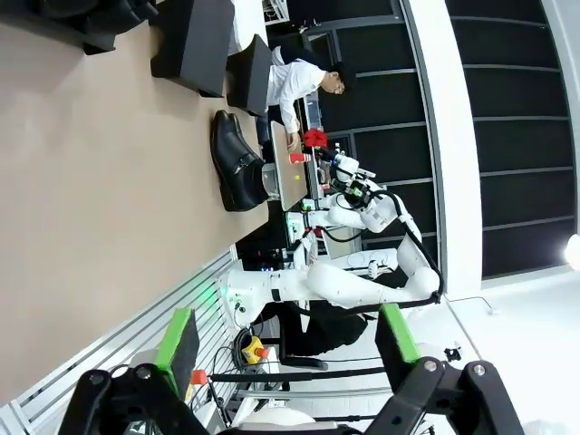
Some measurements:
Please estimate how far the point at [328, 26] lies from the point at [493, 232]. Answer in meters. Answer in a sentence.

Between the point at [328, 26] and the point at [493, 232], the distance is 3.561 m.

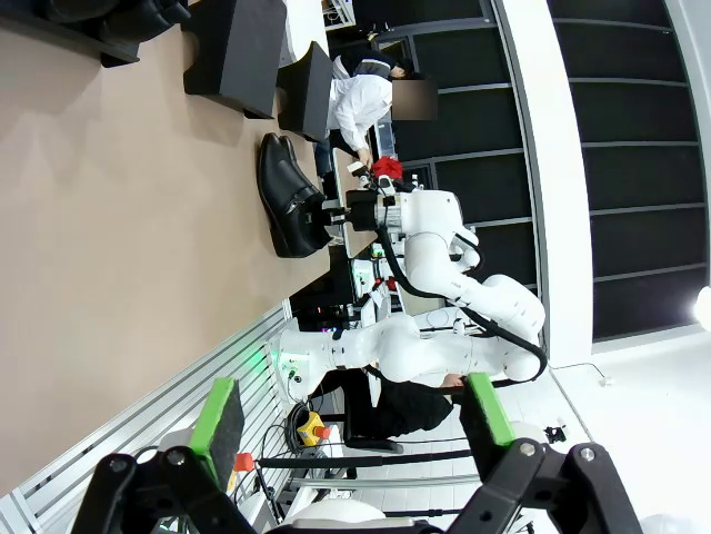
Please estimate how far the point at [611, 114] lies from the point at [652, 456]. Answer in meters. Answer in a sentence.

Between the point at [611, 114] and the point at [652, 456], the distance is 3.285 m.

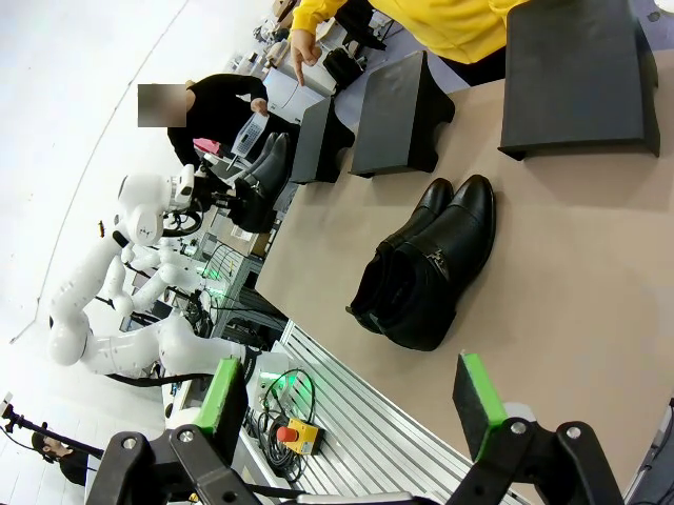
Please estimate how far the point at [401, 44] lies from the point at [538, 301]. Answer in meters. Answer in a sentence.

Between the point at [401, 44] and the point at [538, 301], the distance is 3.472 m.

